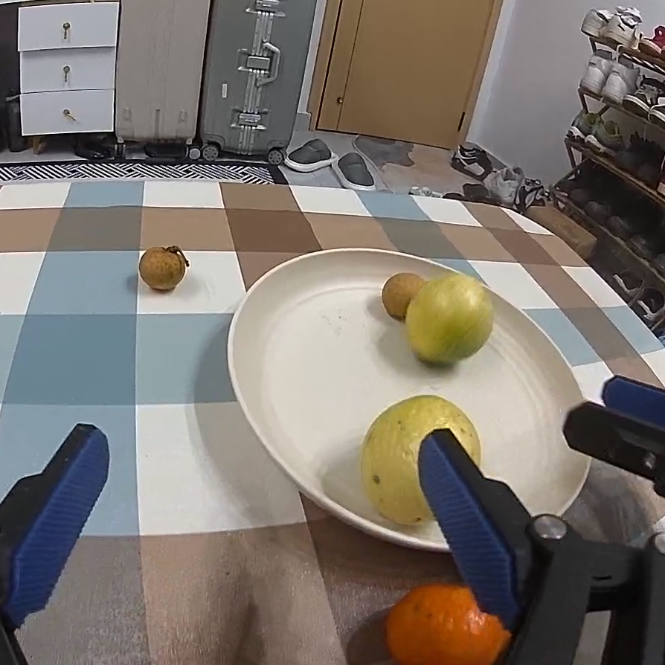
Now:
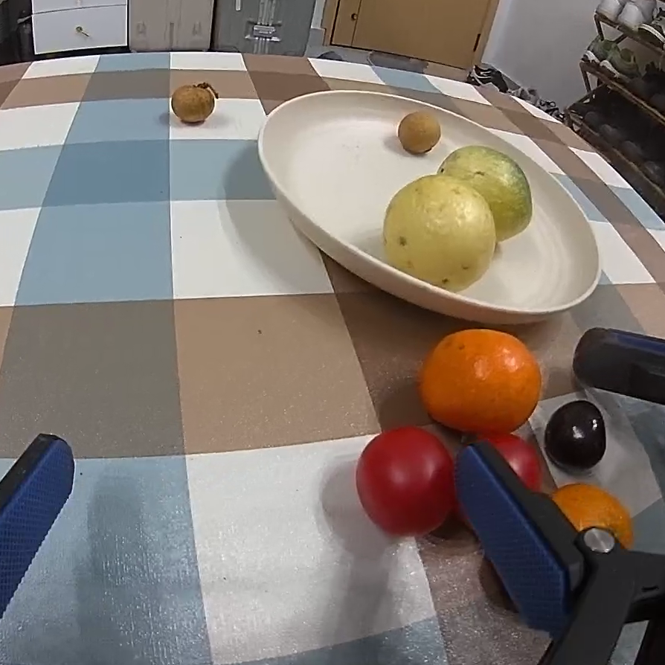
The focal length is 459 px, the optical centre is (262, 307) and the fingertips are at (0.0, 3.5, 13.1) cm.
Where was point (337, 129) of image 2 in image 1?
[317, 297]
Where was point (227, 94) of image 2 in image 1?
[200, 248]
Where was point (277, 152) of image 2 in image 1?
[249, 349]
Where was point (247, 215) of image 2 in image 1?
[216, 424]
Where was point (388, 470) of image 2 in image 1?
out of view
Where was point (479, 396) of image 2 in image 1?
[443, 652]
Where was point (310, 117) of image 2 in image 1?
[288, 288]
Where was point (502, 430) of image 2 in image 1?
out of view
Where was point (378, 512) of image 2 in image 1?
out of view
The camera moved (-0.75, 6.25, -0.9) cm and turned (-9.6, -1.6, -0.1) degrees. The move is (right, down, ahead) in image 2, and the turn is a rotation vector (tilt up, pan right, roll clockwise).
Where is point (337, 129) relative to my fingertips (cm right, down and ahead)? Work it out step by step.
Match in image 1: (317, 297)
Lens distortion: too large to triangulate
Estimated depth ≈ 27.5 cm
Right of the camera ≈ 4.8 cm
Down from the camera ≈ -11.4 cm
Offset = (right, down, depth) - fingertips = (4.8, -11.4, 27.5) - (0.0, 3.5, 13.1) = (4.8, -14.9, 14.4) cm
Between the fingers? no
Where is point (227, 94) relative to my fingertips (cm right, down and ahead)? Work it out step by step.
Match in image 1: (200, 248)
Lens distortion: too large to triangulate
Estimated depth ≈ 31.3 cm
Right of the camera ≈ -2.6 cm
Down from the camera ≈ -15.7 cm
Offset = (right, down, depth) - fingertips = (-2.6, -15.7, 31.3) - (0.0, 3.5, 13.1) = (-2.6, -19.2, 18.2) cm
Between the fingers? no
